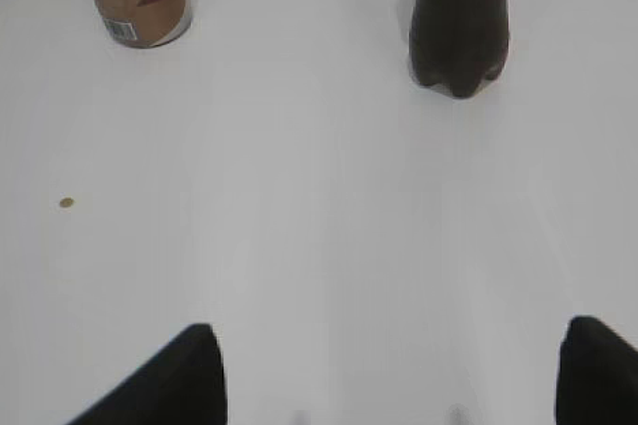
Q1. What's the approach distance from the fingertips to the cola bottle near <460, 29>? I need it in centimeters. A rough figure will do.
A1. About 29 centimeters.

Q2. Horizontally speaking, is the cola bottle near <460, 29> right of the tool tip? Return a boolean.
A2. True

